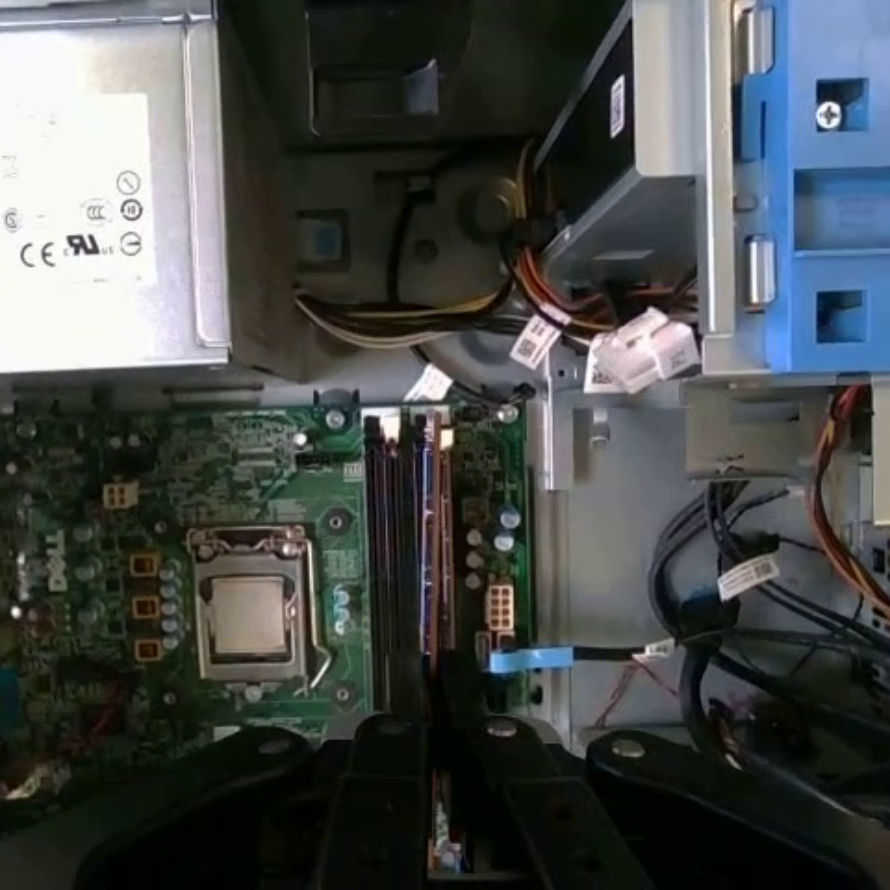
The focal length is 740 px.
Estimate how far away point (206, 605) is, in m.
0.309
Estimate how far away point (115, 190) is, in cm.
16.4
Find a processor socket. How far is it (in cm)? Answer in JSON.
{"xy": [251, 570], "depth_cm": 30.9}
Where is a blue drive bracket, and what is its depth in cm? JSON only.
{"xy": [851, 121], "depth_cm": 15.1}
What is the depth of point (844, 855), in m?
0.079
